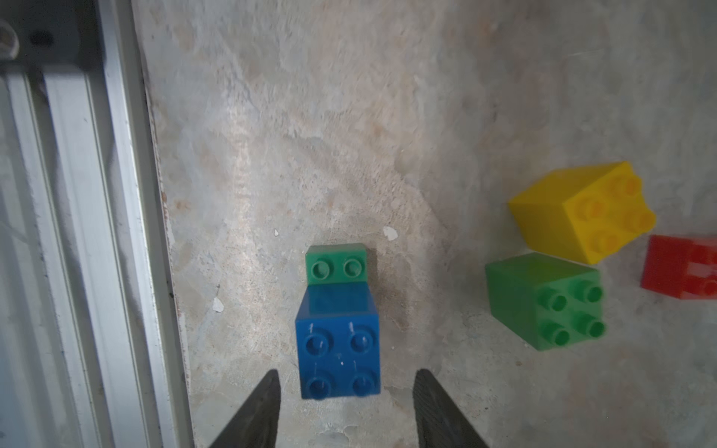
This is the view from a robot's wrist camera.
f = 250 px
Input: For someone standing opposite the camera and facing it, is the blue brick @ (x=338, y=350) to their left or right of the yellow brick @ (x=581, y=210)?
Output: right
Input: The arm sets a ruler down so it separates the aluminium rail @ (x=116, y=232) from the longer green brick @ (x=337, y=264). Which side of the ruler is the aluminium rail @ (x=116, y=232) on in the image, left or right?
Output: left
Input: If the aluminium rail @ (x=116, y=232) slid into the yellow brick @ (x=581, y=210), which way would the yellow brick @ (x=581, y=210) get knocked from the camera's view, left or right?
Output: right
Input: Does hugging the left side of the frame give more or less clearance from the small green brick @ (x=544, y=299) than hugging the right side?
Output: more
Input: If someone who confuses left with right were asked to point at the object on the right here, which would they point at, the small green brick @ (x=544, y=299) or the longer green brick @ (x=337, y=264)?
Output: the longer green brick
